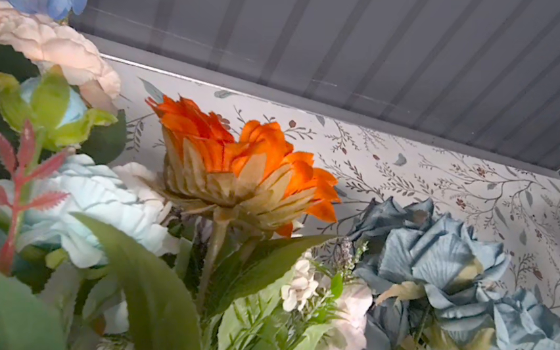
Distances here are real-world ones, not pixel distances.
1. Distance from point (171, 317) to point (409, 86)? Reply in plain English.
Just about 17.6 inches.
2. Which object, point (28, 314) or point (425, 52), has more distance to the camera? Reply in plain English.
Point (425, 52), I'd say.
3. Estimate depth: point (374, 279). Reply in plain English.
It's roughly 10.9 inches from the lens.
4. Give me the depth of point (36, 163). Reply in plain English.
The camera is 6.3 inches from point (36, 163).
